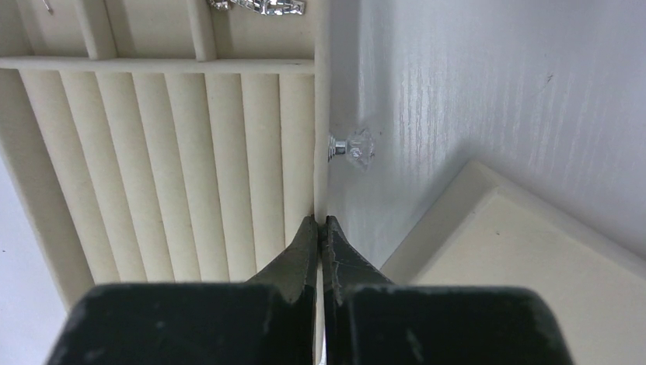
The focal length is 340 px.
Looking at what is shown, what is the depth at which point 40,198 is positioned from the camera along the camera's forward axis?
0.16 metres

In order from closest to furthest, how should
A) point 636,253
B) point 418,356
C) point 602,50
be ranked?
1. point 418,356
2. point 602,50
3. point 636,253

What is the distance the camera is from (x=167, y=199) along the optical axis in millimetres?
161

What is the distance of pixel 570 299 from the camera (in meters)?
0.17

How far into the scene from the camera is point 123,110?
14.6 centimetres

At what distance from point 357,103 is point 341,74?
1.3cm

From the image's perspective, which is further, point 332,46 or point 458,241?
point 458,241

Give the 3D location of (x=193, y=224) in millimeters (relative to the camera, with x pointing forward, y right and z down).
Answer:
(164, -63, 20)

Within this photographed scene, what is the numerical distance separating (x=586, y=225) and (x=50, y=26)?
0.25 meters

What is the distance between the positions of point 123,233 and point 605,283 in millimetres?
243

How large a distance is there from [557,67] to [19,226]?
27.7 centimetres

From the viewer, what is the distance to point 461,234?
15.2 centimetres

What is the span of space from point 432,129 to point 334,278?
90 mm

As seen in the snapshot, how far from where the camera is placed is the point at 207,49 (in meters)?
0.14

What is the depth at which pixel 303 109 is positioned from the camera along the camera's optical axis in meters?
0.14

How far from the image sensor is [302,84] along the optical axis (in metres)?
0.14

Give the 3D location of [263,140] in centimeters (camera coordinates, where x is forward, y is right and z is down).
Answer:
(14.5, -2.6, -1.8)

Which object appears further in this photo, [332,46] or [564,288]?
[564,288]

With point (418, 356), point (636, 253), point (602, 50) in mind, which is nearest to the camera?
point (418, 356)

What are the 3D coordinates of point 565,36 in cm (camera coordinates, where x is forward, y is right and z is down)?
(12.5, 9.1, -5.5)

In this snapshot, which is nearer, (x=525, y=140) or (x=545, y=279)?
(x=525, y=140)

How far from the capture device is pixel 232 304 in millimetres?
33

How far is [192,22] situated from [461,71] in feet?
0.35
